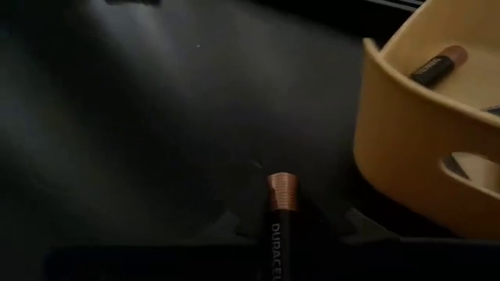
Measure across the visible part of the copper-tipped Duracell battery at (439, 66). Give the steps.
True size: about 1.2 cm
Edge pixels: (433, 57), (447, 76)
Apparent size = sqrt((447 - 433)^2 + (76 - 57)^2) = 24 px
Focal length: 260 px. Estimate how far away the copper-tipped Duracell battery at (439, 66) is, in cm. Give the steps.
Distance = focal length * true size / apparent size = 260 * 1.2 / 24 = 13.0 cm
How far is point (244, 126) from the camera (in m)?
0.13
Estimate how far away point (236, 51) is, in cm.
17.9
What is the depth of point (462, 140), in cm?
7.3
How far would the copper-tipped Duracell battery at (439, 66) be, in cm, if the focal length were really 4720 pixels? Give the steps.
Distance = focal length * true size / apparent size = 4720 * 1.2 / 24 = 236.0 cm
